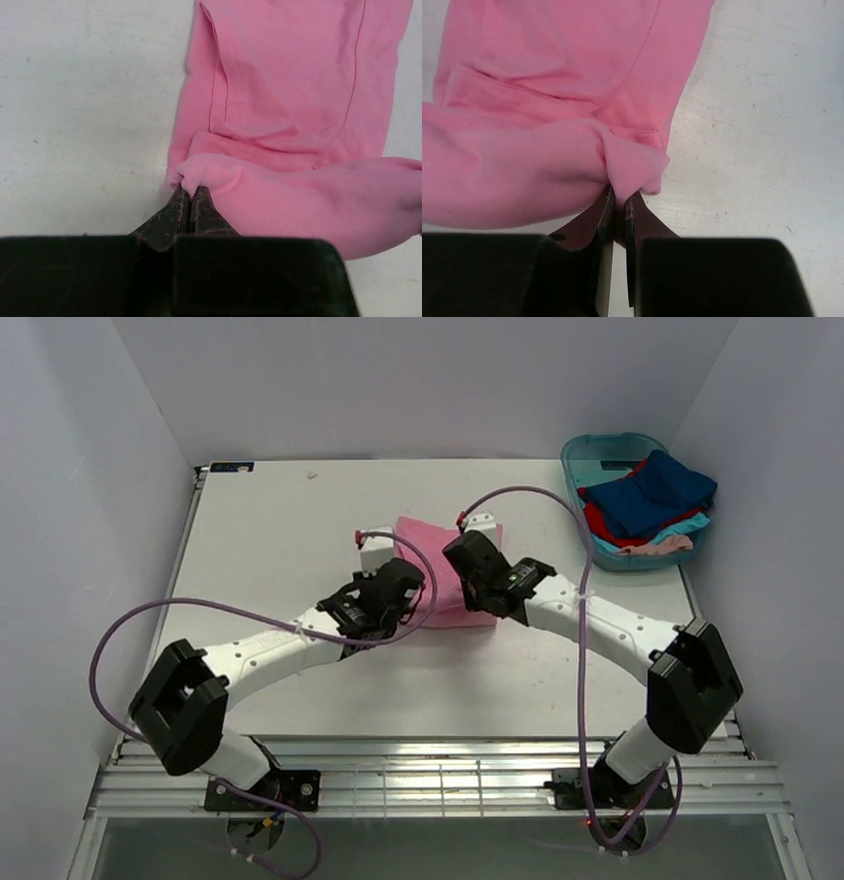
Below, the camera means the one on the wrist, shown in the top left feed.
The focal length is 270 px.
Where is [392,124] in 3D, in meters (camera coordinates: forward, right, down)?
(0.313, 0.211, -0.039)

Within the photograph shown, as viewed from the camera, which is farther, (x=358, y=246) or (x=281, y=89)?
(x=281, y=89)

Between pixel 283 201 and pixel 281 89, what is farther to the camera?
pixel 281 89

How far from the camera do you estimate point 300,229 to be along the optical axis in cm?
16.6

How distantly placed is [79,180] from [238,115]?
0.167 metres

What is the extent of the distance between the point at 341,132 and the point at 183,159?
0.167 metres

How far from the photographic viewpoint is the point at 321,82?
0.970 feet

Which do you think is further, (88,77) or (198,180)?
(88,77)

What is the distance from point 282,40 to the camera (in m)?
0.299

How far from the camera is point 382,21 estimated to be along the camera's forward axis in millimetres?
320

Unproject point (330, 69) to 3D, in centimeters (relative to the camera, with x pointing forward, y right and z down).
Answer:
(30.2, 13.4, -10.0)

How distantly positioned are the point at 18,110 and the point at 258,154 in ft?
0.770

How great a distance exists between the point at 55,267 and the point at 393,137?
36.5 centimetres

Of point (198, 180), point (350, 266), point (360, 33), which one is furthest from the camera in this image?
point (360, 33)

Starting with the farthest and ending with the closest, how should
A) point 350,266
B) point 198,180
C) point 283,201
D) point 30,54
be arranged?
point 350,266 → point 30,54 → point 283,201 → point 198,180

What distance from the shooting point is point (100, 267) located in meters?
0.032

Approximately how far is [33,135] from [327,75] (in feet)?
1.021

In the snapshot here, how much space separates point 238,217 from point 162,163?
0.427ft

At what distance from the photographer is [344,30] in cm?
31.4

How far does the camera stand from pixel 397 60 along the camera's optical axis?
1.044 feet

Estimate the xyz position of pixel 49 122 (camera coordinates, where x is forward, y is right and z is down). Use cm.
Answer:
(25.1, -15.5, -3.4)

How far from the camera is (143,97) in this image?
0.268m

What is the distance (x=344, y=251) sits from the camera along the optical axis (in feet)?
0.569
